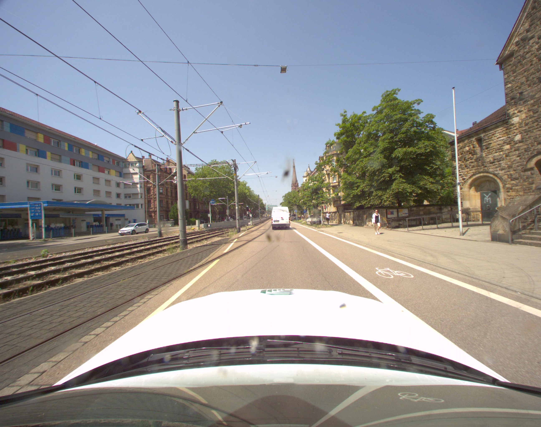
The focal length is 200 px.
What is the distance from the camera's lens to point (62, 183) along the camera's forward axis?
38926 millimetres

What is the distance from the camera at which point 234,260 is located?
6979 mm

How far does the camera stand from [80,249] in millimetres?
12966

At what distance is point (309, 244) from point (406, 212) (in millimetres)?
11121

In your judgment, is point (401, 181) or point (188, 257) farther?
point (401, 181)

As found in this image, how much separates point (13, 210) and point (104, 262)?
1496 inches

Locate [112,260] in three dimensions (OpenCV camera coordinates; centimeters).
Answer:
(-728, 216, 913)

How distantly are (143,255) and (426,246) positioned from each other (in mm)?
12253

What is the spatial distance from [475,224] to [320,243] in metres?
11.9

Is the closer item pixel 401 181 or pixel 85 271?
pixel 85 271

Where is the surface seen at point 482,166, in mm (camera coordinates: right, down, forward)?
(15250, -3282, 14838)

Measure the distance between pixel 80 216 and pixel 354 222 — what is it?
143 ft

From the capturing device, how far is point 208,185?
59321 mm

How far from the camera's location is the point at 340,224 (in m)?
27.8

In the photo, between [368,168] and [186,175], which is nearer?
[368,168]

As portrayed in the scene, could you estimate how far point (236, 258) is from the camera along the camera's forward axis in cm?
742

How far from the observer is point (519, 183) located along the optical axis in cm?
1269

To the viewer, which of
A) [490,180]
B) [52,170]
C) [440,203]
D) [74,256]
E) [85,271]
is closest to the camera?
[85,271]

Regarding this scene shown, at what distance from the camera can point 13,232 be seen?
30.6 metres

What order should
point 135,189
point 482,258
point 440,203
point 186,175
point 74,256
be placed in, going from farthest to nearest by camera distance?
point 186,175 > point 135,189 > point 440,203 > point 74,256 > point 482,258

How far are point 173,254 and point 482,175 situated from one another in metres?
21.1

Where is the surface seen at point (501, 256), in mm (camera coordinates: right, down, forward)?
(6911, 1329, 6146)

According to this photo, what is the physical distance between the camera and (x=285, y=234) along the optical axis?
54.0ft
